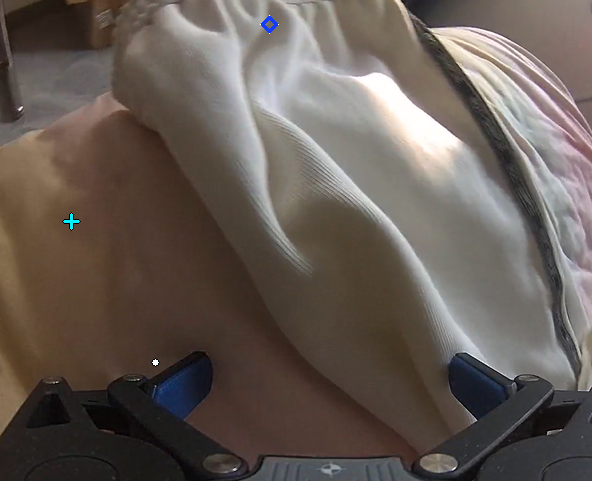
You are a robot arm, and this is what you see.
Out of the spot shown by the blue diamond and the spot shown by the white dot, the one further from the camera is the spot shown by the blue diamond.
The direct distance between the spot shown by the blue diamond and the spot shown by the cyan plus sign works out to 5.3 inches.
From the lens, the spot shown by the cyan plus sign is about 5.9 inches away.
